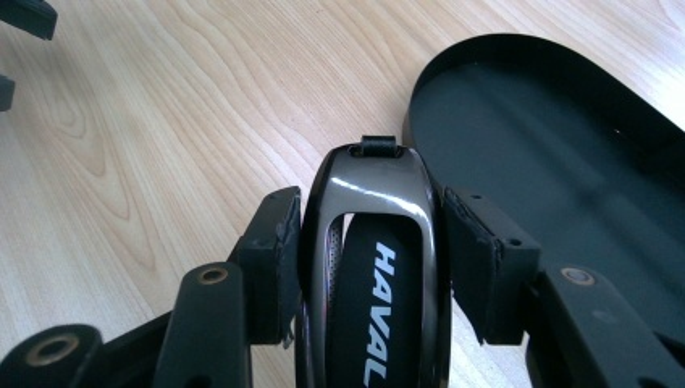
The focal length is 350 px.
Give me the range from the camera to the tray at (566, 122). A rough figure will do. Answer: 10 in
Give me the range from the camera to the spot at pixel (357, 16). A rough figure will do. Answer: 12 in
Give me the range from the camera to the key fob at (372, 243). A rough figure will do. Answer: 3 in
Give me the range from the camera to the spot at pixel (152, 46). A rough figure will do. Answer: 11 in
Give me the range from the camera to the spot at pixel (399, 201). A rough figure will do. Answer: 3 in
